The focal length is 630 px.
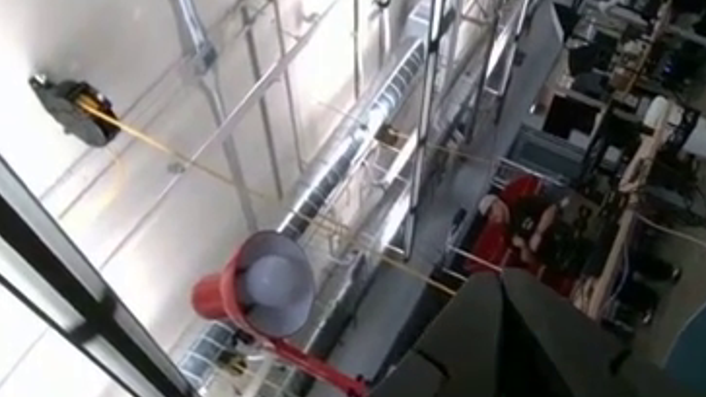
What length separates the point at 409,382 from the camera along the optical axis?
6.6cm

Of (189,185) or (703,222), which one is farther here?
(189,185)

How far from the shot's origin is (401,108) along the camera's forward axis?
5.129 m

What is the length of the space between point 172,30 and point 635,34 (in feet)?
10.999

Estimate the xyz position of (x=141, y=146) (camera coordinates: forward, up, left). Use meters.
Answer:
(3.254, 0.256, 1.031)

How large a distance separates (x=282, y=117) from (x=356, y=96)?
983 millimetres

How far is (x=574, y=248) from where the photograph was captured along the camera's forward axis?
107.46 inches

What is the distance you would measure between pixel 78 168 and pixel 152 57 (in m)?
0.603

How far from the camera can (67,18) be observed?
257.4 centimetres

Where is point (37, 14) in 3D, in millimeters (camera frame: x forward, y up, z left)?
(2462, 680, 1150)

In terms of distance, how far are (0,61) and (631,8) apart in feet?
13.628

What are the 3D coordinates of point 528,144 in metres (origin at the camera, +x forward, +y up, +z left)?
(4.563, 0.398, -1.310)

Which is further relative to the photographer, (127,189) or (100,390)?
(100,390)

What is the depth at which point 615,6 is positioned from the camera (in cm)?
459.3

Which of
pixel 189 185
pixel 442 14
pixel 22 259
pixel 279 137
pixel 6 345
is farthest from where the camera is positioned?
pixel 442 14

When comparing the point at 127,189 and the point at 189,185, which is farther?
the point at 189,185

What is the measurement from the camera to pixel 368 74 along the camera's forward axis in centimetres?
502.5

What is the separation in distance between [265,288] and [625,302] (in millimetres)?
4003

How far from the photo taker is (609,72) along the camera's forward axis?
14.801 ft

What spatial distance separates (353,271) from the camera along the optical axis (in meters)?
4.971

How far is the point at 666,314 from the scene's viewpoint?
12.512 feet

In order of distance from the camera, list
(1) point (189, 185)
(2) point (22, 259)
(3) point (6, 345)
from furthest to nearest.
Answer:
(1) point (189, 185), (3) point (6, 345), (2) point (22, 259)

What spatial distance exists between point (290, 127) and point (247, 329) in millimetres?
3709
